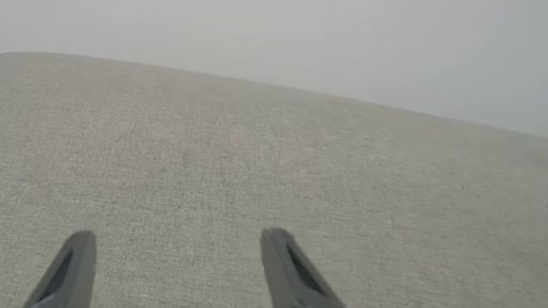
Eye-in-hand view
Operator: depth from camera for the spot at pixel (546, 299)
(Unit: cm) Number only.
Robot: 26.3
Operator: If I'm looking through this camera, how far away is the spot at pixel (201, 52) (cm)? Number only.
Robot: 60.1
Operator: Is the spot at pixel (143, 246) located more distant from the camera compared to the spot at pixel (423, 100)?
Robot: No.
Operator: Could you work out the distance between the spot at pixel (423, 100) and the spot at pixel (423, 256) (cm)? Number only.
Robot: 46.4
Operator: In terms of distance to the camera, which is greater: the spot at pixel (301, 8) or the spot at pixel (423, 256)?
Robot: spot at pixel (301, 8)
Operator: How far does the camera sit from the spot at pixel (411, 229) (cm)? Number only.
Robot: 28.3
